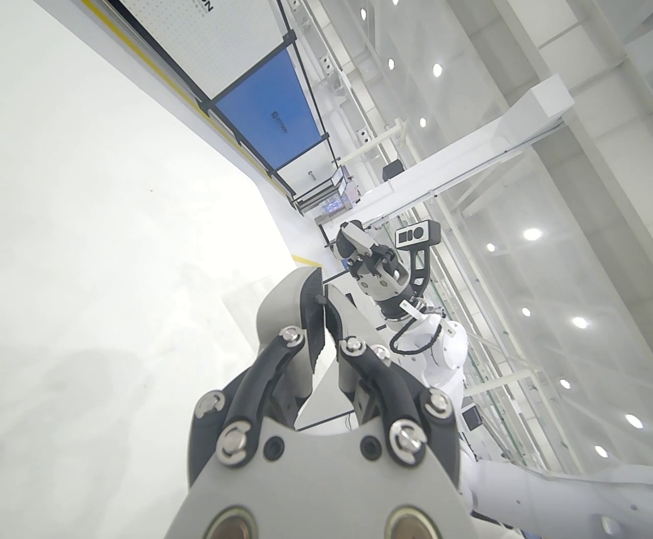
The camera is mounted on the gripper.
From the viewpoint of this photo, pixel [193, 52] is 1.56 metres away.
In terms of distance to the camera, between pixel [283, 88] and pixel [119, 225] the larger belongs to pixel [283, 88].
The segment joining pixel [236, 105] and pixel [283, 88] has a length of 0.46 metres.
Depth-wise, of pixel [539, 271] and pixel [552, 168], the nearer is pixel [552, 168].
